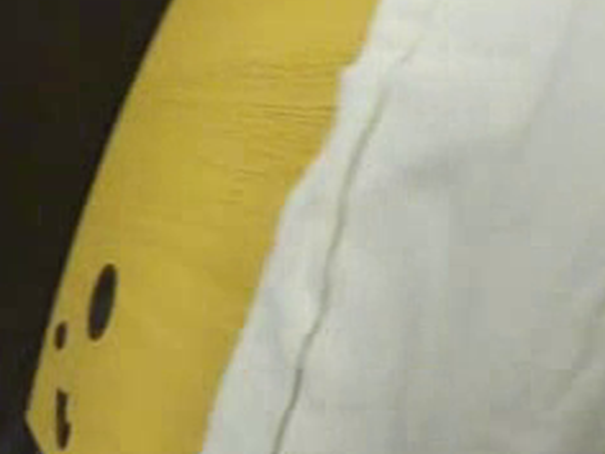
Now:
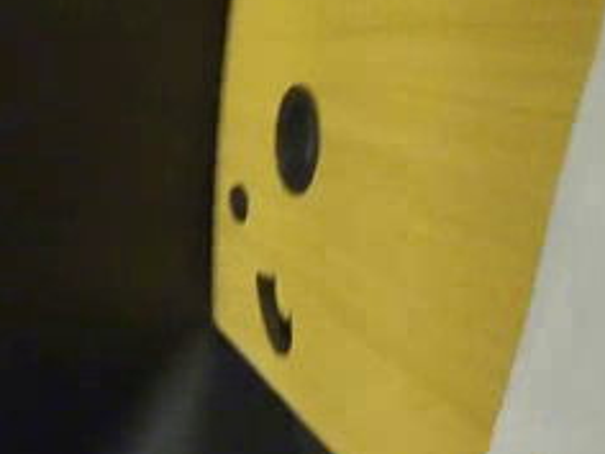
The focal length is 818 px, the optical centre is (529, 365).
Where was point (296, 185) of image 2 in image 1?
[94, 335]
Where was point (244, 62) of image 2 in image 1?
[88, 233]
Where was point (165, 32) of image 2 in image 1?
[43, 196]
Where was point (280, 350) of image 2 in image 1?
[61, 445]
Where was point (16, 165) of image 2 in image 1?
out of view
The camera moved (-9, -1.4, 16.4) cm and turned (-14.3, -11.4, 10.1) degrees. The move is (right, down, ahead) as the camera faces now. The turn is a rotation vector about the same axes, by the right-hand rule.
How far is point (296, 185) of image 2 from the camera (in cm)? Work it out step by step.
In image 1: (94, 335)
Lens distortion: too large to triangulate
Estimated depth ≈ 36.4 cm
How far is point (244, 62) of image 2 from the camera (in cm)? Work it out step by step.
In image 1: (88, 233)
Lens distortion: too large to triangulate
Estimated depth ≈ 40.9 cm
